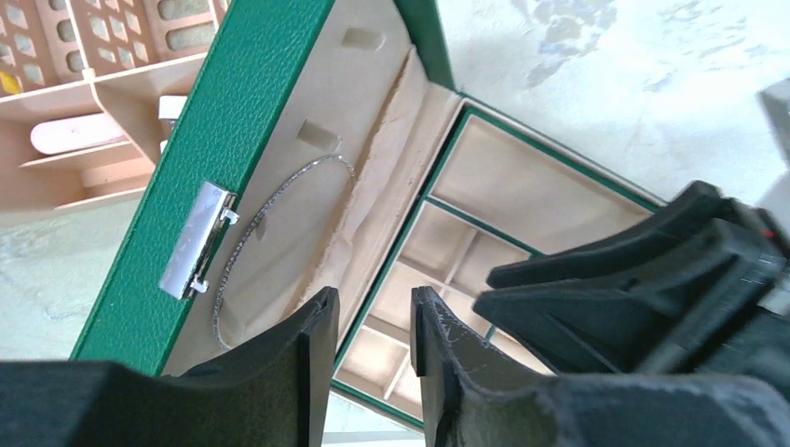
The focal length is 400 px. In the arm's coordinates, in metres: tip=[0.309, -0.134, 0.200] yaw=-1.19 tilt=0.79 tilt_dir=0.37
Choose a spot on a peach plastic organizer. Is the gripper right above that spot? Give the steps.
Peach plastic organizer: at (97, 55)
Going straight down, the gripper lands at: (386, 256)
Offset right in the picture ≈ -0.176 m
Offset up in the picture ≈ 0.124 m
Picture right, in the arm's axes = (cos(yaw), sin(yaw)) = (cos(-1.19), sin(-1.19)) = (0.372, -0.928)
Picture up, in the arm's axes = (-sin(yaw), cos(yaw)) = (0.928, 0.372)
Move = offset right × picture right + offset up × picture up = -0.176 × (0.372, -0.928) + 0.124 × (0.928, 0.372) = (0.050, 0.209) m
Target = tip + move = (0.309, -0.134) + (0.050, 0.209) = (0.359, 0.075) m
Distance to move = √(0.050² + 0.209²) = 0.215 m
Lined up (within 0.02 m)? 0.215 ≥ 0.02, so no
